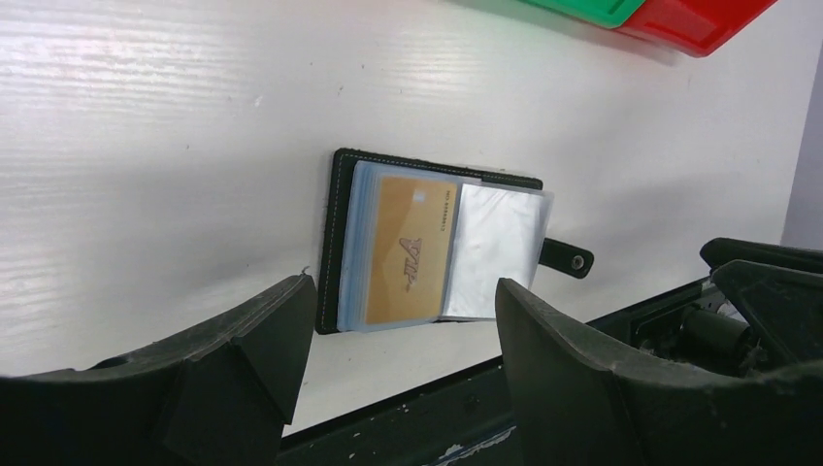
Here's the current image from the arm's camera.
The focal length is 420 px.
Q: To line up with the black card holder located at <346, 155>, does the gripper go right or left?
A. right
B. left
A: B. left
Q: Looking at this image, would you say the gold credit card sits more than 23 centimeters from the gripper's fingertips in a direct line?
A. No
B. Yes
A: A. No
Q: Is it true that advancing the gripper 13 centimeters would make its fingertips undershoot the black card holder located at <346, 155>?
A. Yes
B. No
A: B. No
